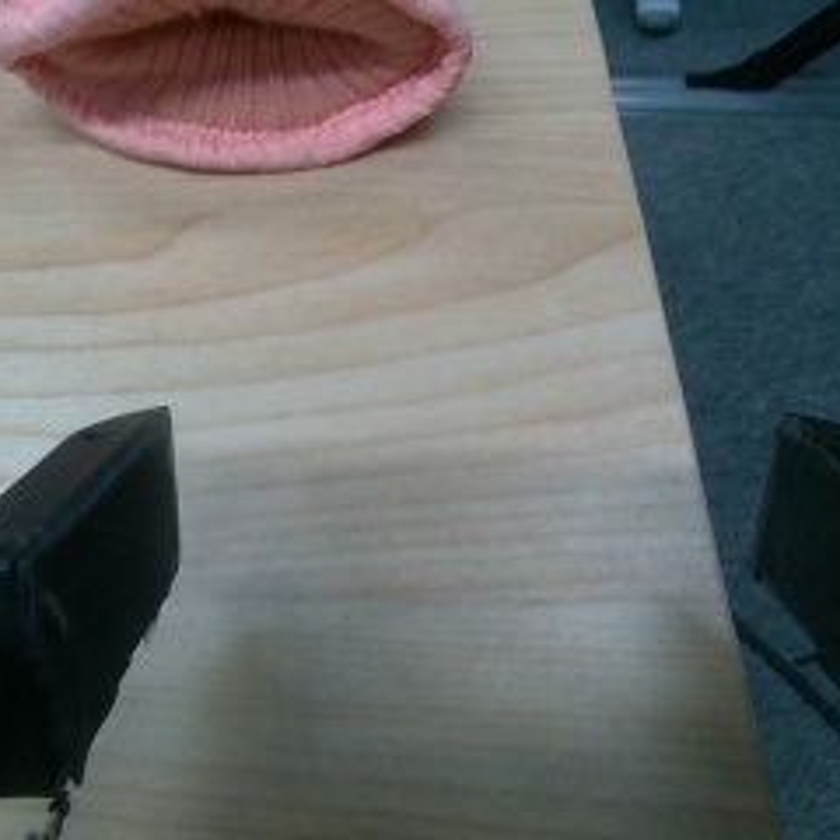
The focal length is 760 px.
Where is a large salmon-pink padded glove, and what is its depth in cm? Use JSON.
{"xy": [236, 85], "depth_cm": 16.5}
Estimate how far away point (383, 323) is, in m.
0.144
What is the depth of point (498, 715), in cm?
10.4
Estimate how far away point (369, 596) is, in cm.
11.4
